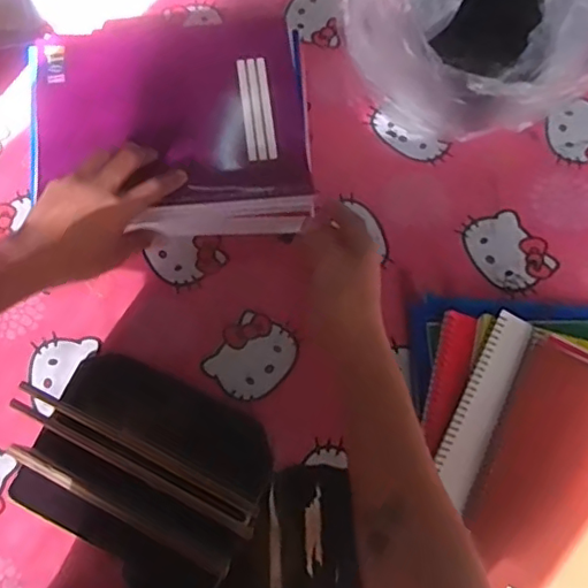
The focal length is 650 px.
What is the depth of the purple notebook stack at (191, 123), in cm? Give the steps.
Edge pixels: (30, 127), (308, 127)
Physical span ≈ 27.8 cm
Span in pixels = 308 - 30 = 278 px
Distance = focal length · physical span / span in pixels = 650 · 27.8 / 278 = 65.0 cm
